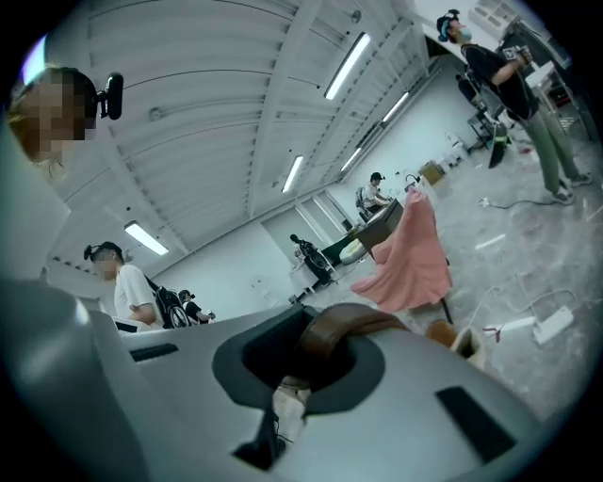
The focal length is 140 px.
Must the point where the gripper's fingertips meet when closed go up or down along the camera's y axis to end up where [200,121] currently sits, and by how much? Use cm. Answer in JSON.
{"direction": "up", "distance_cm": 141.5}

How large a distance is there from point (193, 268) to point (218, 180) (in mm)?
2310

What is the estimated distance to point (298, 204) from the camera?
4940 millimetres

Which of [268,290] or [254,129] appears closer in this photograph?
[254,129]

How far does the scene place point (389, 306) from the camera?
843mm

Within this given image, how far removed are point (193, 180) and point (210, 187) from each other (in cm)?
41.1

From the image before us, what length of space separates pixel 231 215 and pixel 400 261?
3754mm

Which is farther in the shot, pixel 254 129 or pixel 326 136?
pixel 326 136

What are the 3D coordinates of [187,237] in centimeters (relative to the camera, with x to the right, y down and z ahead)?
(-270.2, -1.6, 277.4)

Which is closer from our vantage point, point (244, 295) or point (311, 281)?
point (244, 295)

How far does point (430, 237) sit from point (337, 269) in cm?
335.7

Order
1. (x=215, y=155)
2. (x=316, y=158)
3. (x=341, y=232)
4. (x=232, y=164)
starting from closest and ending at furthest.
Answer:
1. (x=215, y=155)
2. (x=232, y=164)
3. (x=316, y=158)
4. (x=341, y=232)

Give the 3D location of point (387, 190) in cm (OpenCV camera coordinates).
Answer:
(332.9, -188.1, 495.2)

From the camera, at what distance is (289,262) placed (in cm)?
402.9

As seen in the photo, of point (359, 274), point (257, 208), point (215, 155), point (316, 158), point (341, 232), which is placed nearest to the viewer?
point (215, 155)

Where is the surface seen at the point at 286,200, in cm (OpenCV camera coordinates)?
(-55.1, -131.5, 474.7)

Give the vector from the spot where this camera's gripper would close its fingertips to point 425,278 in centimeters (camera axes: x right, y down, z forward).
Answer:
(65.6, 15.9, 49.5)

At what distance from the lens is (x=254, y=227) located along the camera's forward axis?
407.5cm

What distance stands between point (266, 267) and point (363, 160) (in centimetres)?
510.7

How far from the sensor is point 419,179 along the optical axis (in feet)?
8.541

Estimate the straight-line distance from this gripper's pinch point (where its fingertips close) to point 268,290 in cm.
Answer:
350.4

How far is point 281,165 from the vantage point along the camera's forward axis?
3092 mm

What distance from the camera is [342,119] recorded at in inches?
100.16

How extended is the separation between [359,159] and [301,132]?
129.11 inches

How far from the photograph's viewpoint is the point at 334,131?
2.832 m

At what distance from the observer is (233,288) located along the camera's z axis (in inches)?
124.88

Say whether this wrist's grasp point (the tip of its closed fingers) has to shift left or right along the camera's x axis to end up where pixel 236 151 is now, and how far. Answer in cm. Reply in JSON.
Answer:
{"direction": "left", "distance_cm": 106.1}
